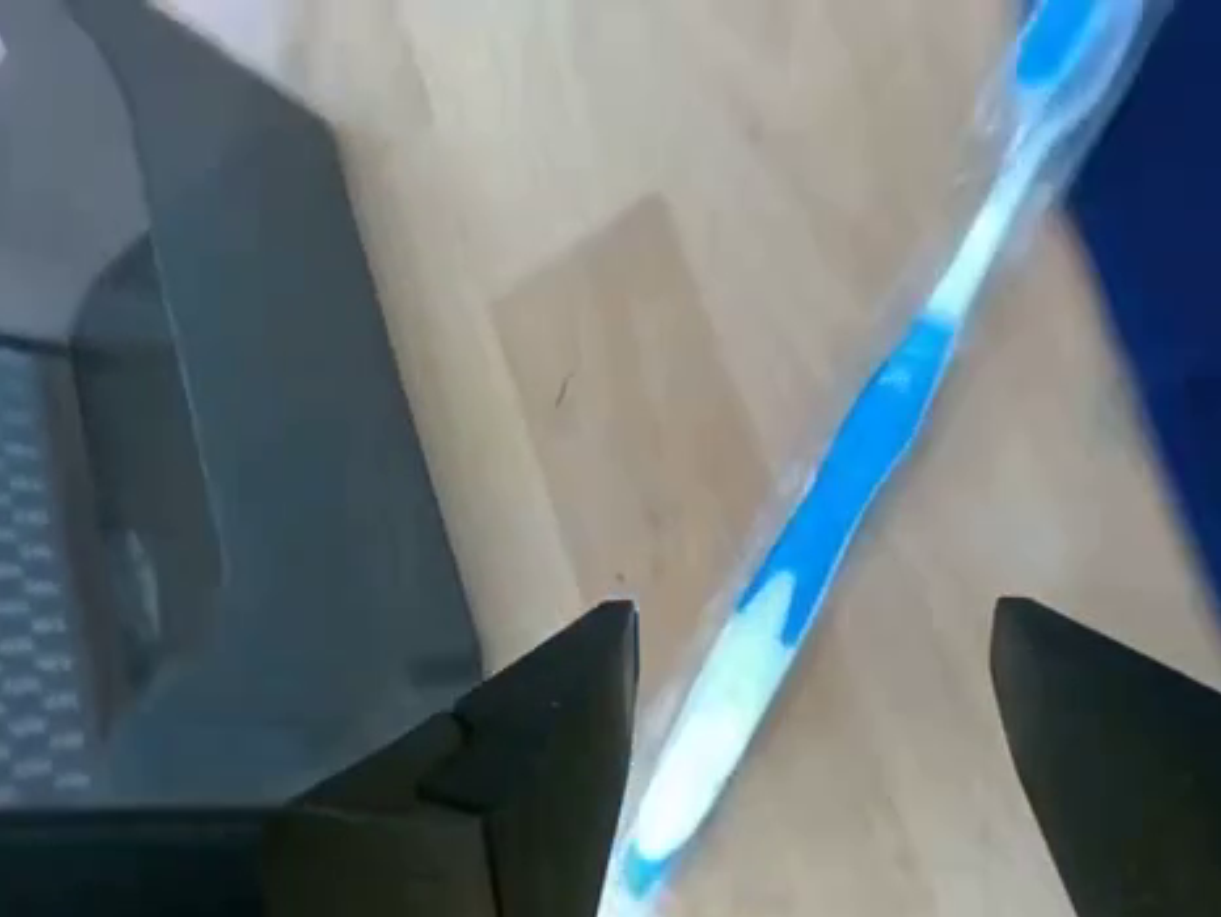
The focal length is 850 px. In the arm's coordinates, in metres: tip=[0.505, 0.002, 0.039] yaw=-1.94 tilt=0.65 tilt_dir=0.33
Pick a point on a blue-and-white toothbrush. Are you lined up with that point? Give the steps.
Blue-and-white toothbrush: pixel (852, 501)
Where the gripper would land if it went straight down: (887, 621)
Error right in the picture ~ -0.006 m
Error up in the picture ~ 0.020 m
Picture right, in the arm's axes = (cos(yaw), sin(yaw)) = (cos(-1.94), sin(-1.94)) = (-0.361, -0.933)
Picture up, in the arm's axes = (-sin(yaw), cos(yaw)) = (0.933, -0.361)
Move = error right * picture right + error up * picture up = -0.006 * (-0.361, -0.933) + 0.020 * (0.933, -0.361) = (0.021, -0.002) m
New position = tip + move = (0.505, 0.002) + (0.021, -0.002) = (0.526, 0.000) m
Distance to move = sqrt(0.021**2 + (-0.002)**2) = 0.021 m
Lined up (within 0.02 m)? 0.021 >= 0.02, so no
